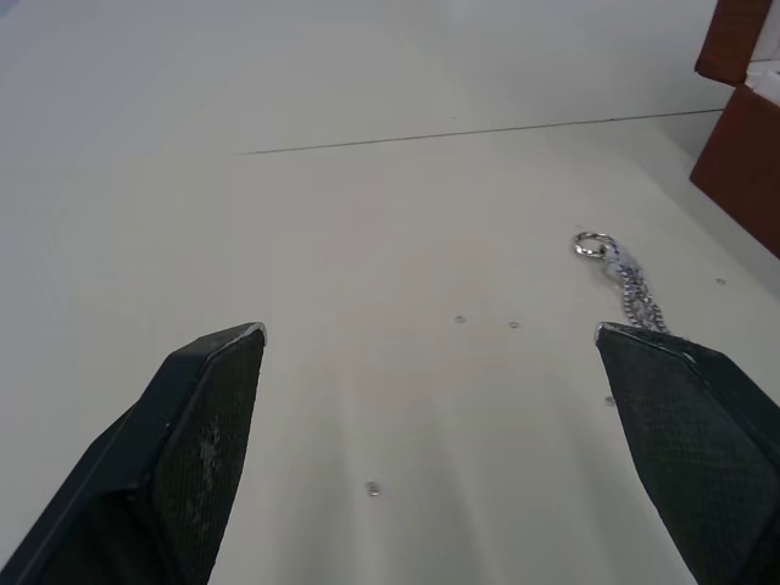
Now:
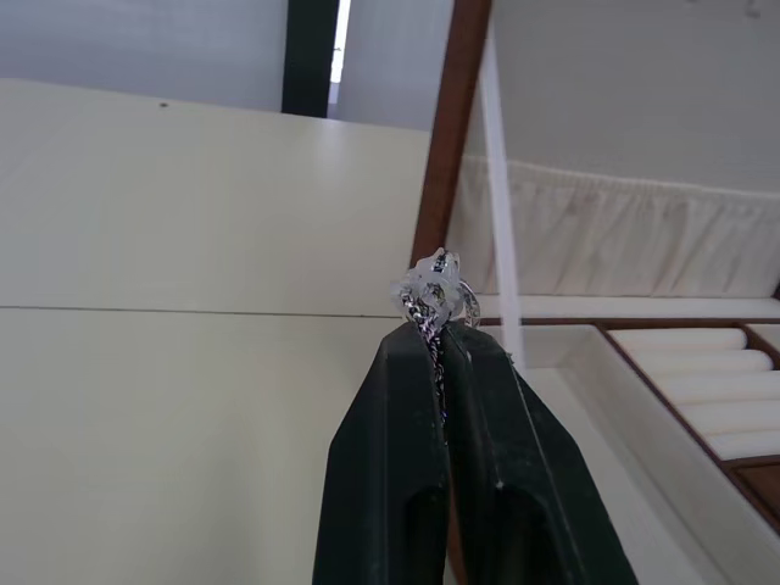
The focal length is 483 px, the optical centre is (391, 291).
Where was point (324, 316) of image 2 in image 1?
[576, 123]
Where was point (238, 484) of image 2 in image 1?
[595, 234]
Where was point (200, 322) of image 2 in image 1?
[481, 140]
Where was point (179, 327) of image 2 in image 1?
[468, 145]
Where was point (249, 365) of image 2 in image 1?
[542, 163]
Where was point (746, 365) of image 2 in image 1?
out of view
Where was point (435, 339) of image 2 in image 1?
on the gripper
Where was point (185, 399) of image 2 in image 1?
[514, 189]
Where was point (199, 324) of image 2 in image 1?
[481, 141]
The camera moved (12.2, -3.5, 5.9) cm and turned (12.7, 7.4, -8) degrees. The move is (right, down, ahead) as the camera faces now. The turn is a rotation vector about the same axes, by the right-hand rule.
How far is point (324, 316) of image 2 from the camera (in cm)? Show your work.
Match in image 1: (576, 123)
Lens distortion: small
With the camera's turn undone = (576, 123) rotated by (-12.7, -7.4, 8) degrees = (514, 261)
Shift in x = 514 - 324 = 190 px
Pixels from centre = 514 - 391 = 123 px
Depth = (focal length * move right - pixels from centre * move ahead) / shift = (483 * 12.2 - 123 * 5.9) / 190 = (5892.6 - 725.7) / 190 = 5166.9 / 190 = 27.2 cm
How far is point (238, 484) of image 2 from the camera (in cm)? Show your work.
Match in image 1: (595, 234)
Lens distortion: small
With the camera's turn undone = (595, 234) rotated by (-12.7, -7.4, 8) degrees = (524, 365)
Shift in x = 524 - 238 = 286 px
Pixels from centre = 524 - 391 = 133 px
Depth = (focal length * move right - pixels from centre * move ahead) / shift = (483 * 12.2 - 133 * 5.9) / 286 = (5892.6 - 784.7) / 286 = 5107.9 / 286 = 17.9 cm
